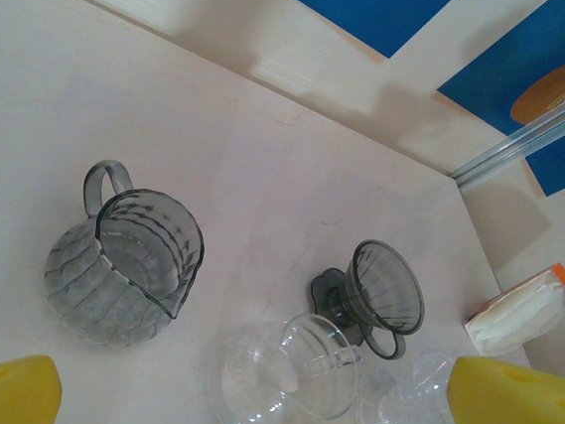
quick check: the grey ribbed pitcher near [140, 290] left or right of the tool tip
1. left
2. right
1

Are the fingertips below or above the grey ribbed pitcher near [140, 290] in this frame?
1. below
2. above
1

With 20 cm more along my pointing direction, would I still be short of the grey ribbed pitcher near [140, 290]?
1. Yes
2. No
2

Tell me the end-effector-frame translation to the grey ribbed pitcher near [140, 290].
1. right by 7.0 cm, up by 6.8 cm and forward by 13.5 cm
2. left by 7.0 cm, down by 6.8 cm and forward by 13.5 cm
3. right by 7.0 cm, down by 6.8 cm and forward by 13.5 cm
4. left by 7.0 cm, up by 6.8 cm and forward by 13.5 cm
2

